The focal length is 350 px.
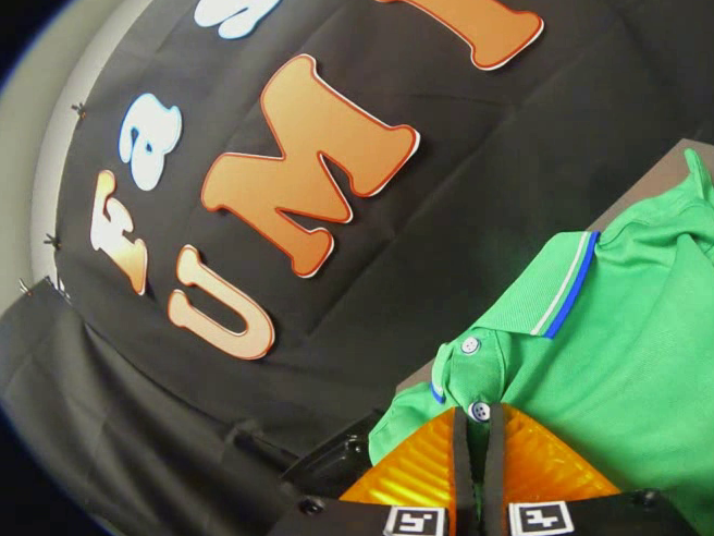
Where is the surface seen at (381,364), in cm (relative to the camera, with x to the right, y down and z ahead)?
(5.0, 27.6, 85.8)

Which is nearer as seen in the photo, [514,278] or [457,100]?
[457,100]

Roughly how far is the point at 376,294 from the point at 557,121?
53.7 centimetres

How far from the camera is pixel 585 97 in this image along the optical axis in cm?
45.2

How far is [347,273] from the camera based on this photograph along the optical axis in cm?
74.2

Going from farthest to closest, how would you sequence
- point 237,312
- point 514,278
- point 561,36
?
point 237,312, point 514,278, point 561,36

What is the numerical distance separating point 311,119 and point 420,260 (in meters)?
0.38

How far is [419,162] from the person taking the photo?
59.4 cm

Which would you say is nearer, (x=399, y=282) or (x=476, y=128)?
(x=476, y=128)

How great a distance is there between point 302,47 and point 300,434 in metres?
1.23

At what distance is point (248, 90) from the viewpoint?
60.5cm

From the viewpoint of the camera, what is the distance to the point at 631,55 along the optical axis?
37.5 centimetres

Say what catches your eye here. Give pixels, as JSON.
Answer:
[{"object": "green polo shirt", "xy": [665, 372]}]

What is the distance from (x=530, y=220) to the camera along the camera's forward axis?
59.4 centimetres

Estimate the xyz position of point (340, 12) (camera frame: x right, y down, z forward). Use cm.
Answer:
(-9.2, -53.7, 49.2)

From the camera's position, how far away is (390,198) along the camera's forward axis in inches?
25.21

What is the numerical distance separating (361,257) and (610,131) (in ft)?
1.85

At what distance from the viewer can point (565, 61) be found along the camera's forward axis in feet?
1.41
